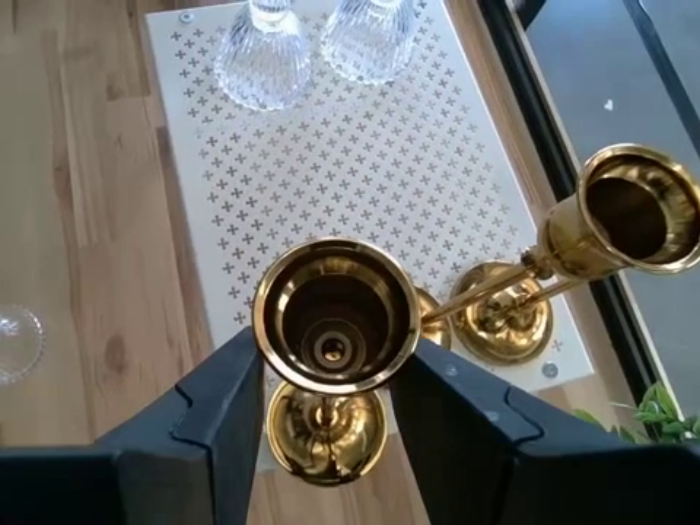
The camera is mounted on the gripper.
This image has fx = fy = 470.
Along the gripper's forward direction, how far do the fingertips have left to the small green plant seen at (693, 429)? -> approximately 0.19 m
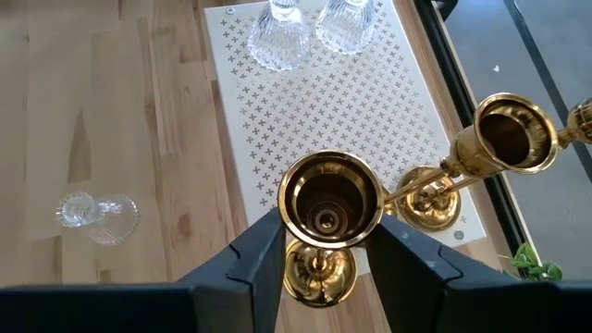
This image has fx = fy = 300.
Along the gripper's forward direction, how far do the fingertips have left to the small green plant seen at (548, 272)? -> approximately 0.20 m
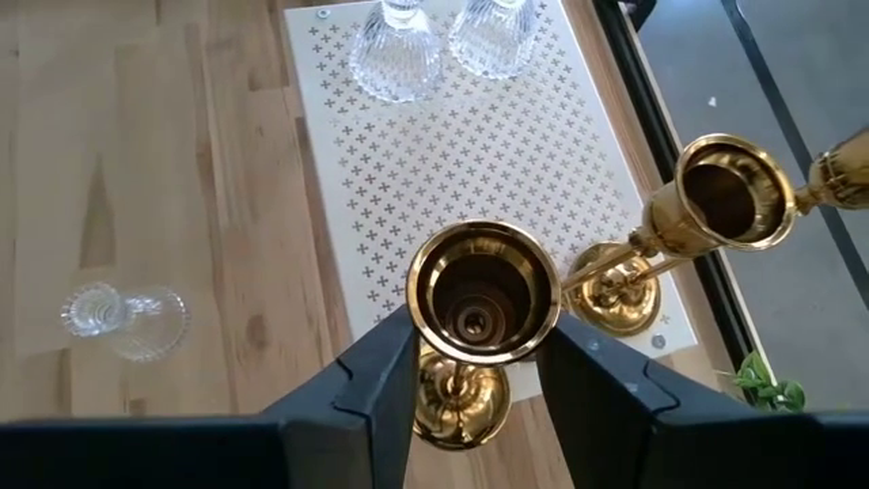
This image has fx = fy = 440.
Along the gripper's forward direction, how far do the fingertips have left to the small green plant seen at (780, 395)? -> approximately 0.21 m
